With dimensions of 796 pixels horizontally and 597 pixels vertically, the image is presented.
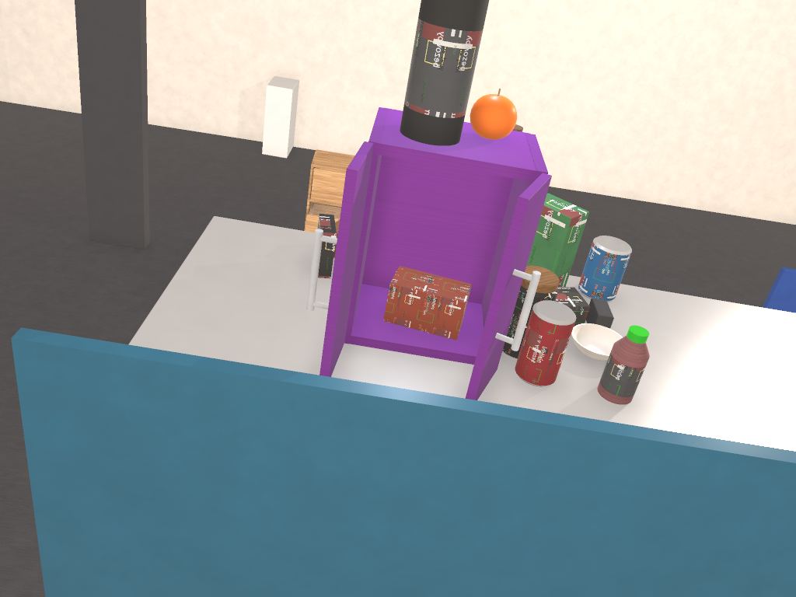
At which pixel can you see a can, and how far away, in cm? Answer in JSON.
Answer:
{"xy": [605, 267], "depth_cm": 136.5}

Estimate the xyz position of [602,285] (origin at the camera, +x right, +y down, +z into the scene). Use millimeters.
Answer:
(387, -24, 1383)

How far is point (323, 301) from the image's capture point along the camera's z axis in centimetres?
124.5

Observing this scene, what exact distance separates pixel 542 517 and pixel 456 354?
374mm

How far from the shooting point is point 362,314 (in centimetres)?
119.9

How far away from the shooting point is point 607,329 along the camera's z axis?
4.156 feet

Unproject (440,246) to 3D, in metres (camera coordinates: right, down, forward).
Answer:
(0.072, -0.089, 1.239)

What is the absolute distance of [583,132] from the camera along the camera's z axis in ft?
14.522

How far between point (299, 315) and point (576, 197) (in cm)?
361.7

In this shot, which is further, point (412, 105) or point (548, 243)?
point (548, 243)

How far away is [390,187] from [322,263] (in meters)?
0.199

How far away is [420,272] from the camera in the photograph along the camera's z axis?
3.945ft

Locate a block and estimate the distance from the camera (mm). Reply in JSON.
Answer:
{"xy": [599, 313], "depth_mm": 1272}

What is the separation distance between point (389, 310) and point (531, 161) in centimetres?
33.2

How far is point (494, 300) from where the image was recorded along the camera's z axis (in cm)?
96.8

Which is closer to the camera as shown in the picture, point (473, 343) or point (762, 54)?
point (473, 343)

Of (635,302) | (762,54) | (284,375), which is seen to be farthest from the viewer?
(762,54)

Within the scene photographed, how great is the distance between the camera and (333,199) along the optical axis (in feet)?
8.342

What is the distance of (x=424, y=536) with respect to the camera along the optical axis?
0.838 metres
